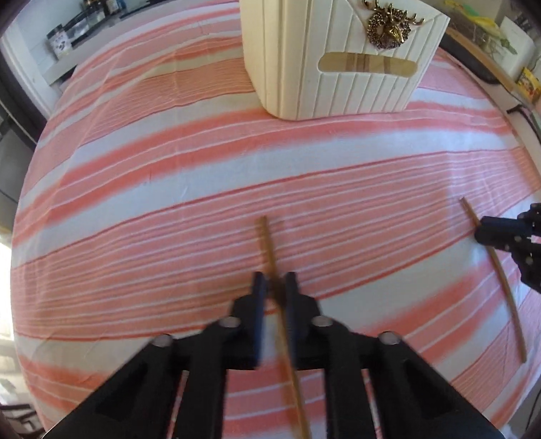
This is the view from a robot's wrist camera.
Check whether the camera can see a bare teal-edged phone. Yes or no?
No
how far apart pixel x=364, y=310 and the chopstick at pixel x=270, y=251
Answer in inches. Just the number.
2.7
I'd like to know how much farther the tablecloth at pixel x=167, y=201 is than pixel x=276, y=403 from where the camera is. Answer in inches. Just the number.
1.8
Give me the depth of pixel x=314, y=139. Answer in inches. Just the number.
6.4
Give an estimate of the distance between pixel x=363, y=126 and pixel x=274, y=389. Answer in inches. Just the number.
8.2
